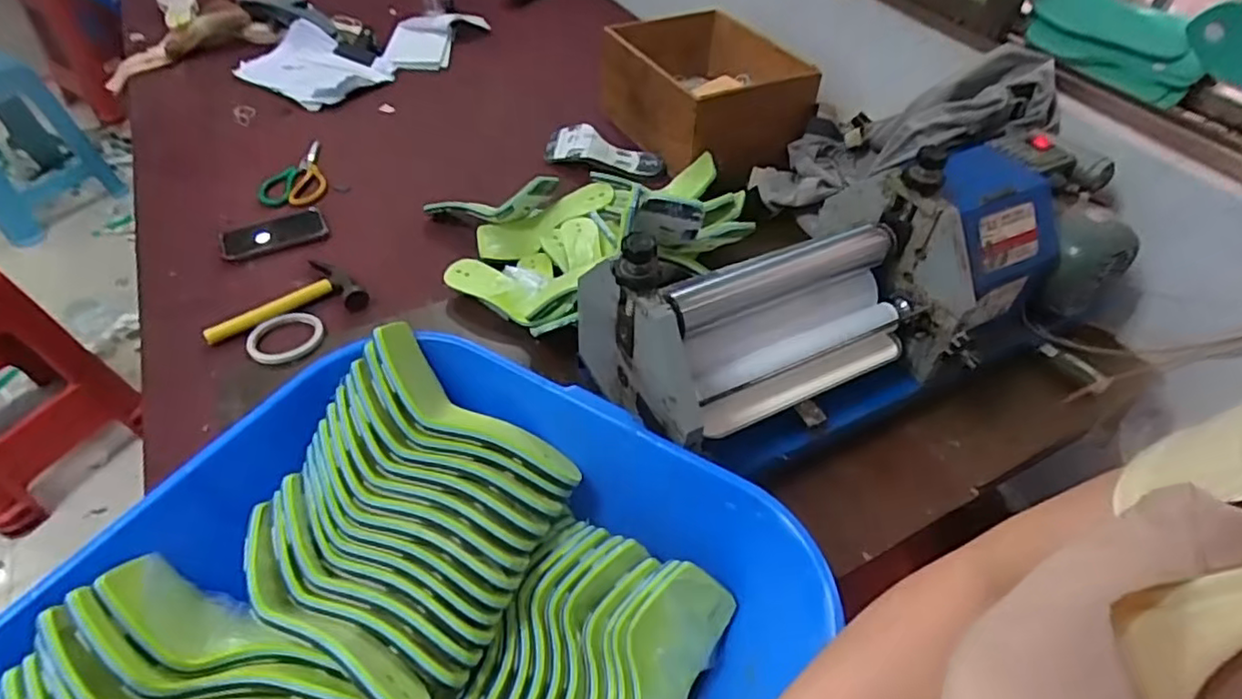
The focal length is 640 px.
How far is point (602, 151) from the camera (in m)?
1.136
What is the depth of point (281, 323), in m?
0.842
